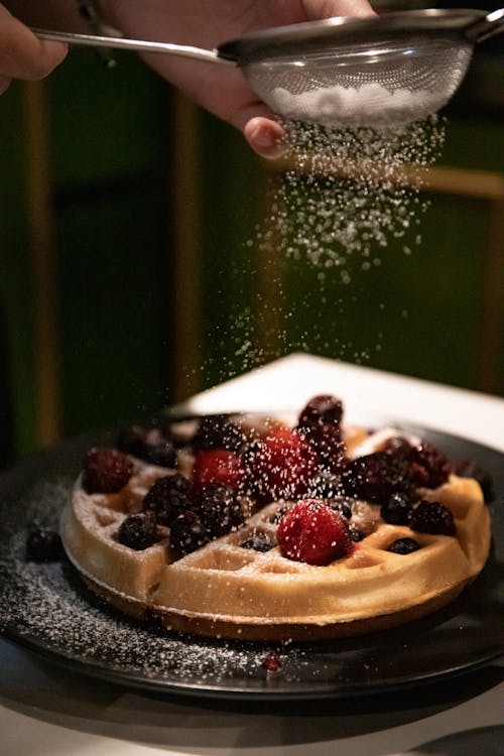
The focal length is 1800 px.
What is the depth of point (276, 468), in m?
0.747
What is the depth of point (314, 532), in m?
0.693
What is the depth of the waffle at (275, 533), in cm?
68.8
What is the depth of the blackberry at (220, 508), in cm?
72.0
